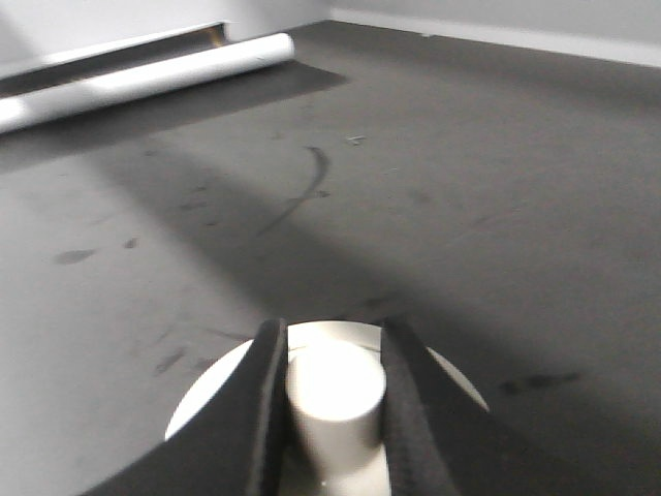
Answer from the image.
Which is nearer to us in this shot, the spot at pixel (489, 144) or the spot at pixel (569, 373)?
The spot at pixel (569, 373).

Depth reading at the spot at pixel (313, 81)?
26.4 inches.

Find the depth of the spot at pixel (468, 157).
17.4 inches.

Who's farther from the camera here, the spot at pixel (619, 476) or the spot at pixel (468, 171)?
The spot at pixel (468, 171).

